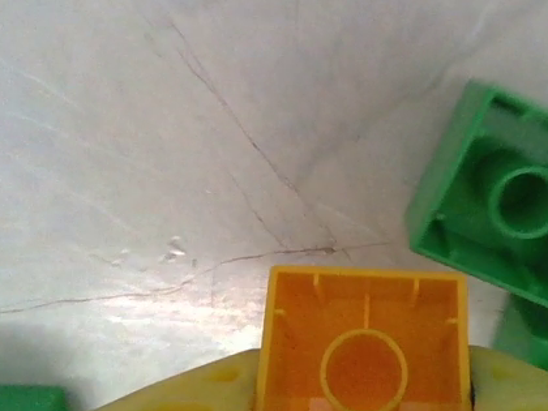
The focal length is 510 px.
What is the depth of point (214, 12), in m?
0.103
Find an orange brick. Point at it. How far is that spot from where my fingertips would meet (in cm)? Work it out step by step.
Where the fingertips would meet: pixel (359, 377), depth ≈ 9.3 cm
Orange brick: pixel (364, 381), depth ≈ 8.0 cm
Ahead = object depth - fingertip depth = 8.0 - 9.3 = -1.3 cm
Right of the fingertips ≈ 0.1 cm
Down from the fingertips ≈ -0.4 cm
Straight-line distance = √(ahead² + right² + down²) = √((-1.3)² + 0.1² + (-0.4)²) = 1.4 cm
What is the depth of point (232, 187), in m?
0.112
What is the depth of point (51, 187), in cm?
11.4
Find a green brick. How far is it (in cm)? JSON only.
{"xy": [535, 205], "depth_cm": 9.4}
